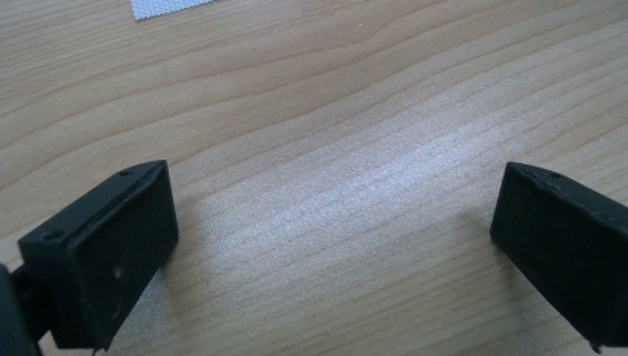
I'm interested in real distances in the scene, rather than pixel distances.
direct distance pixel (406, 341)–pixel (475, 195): 5.1 centimetres
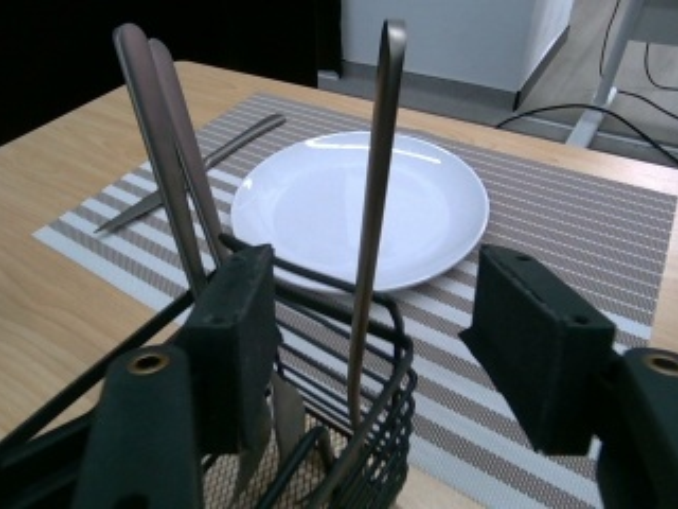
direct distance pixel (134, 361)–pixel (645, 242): 37.0 centimetres
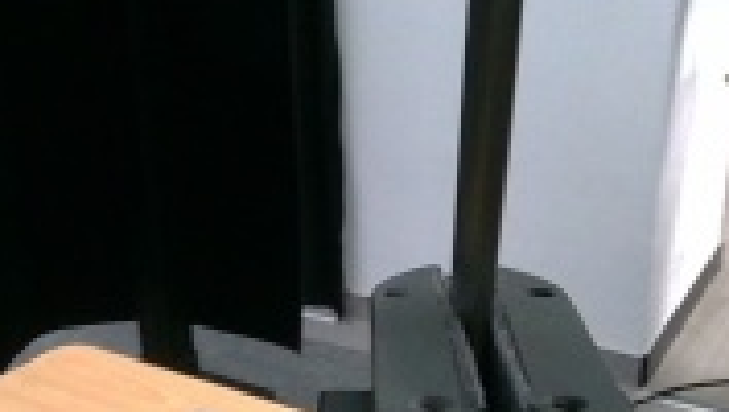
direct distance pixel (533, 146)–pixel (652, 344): 50.1 centimetres
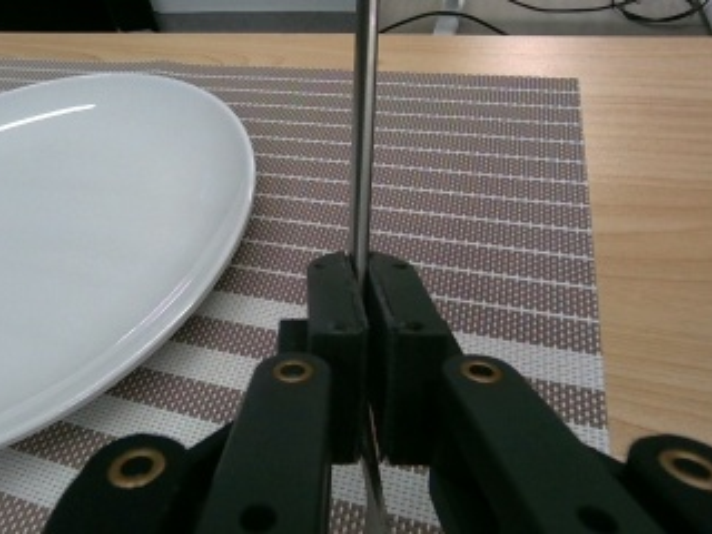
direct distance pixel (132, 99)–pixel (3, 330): 12.9 centimetres
